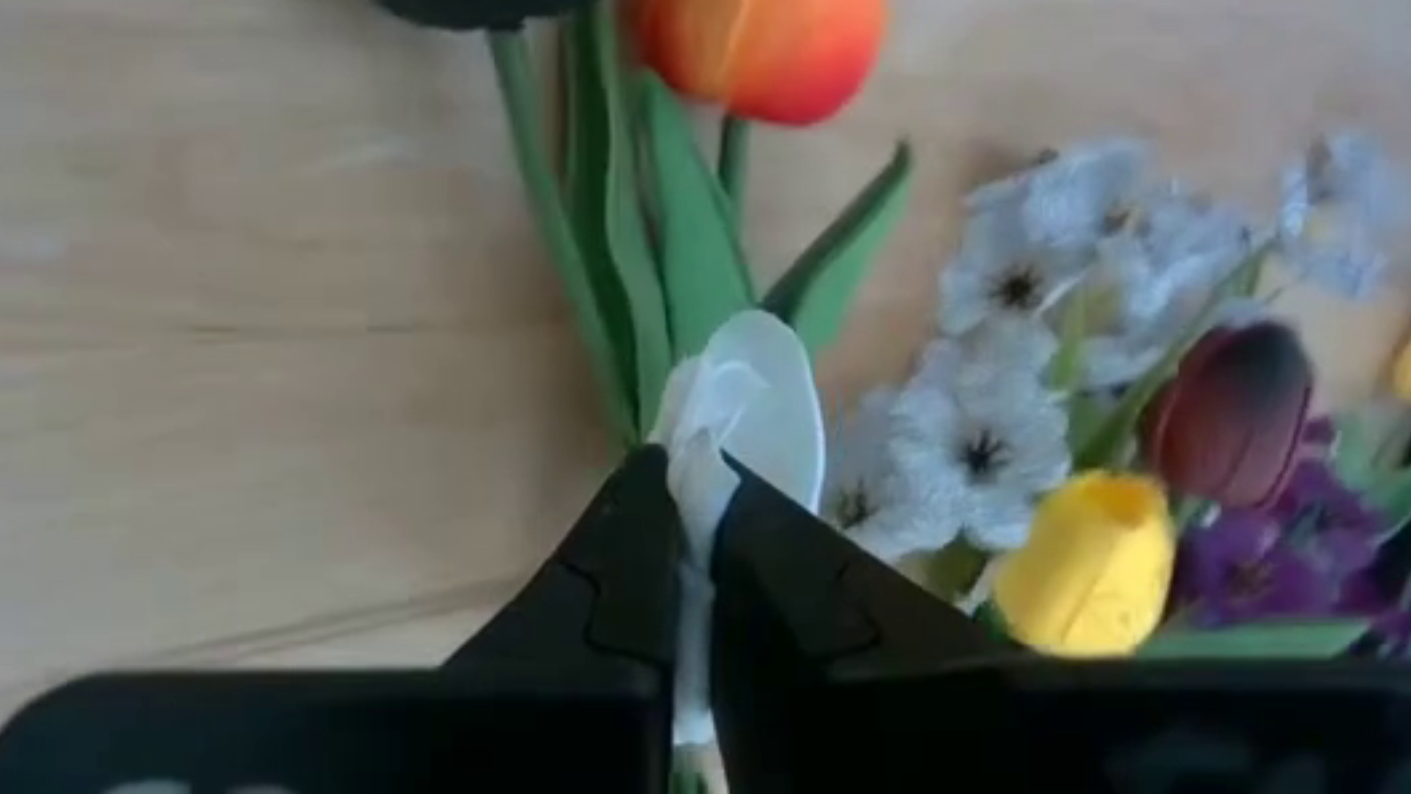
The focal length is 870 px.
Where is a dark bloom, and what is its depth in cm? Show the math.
Location: (1225, 418)
Edges: (1199, 495), (1255, 325)
Size in the image = √((1255 − 1199)² + (495 − 325)²) = 179 px
Real size ≈ 4.3 cm
Distance from the camera = focal length × real size ÷ size in the image = 870 × 4.3 ÷ 179 = 20.9 cm
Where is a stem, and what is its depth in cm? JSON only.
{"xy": [511, 57], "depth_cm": 11.6}
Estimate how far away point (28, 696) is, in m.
0.114
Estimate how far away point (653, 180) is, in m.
0.128
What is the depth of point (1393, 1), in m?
0.277
